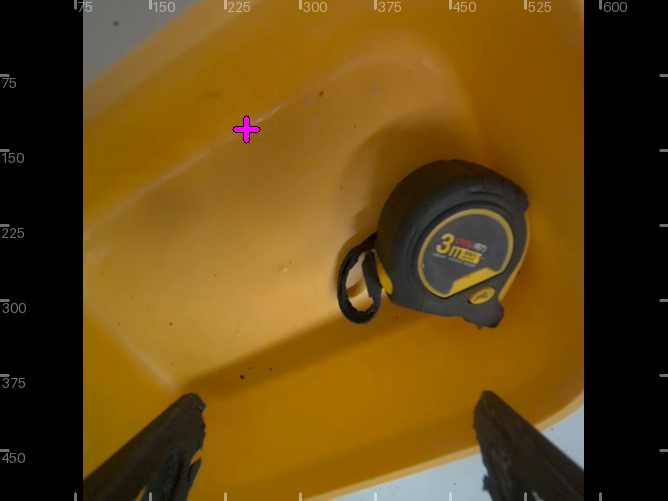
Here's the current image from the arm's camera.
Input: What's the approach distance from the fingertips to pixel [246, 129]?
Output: 6.8 cm
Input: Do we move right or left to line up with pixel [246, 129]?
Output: left
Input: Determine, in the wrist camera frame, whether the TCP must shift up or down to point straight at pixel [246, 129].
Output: up
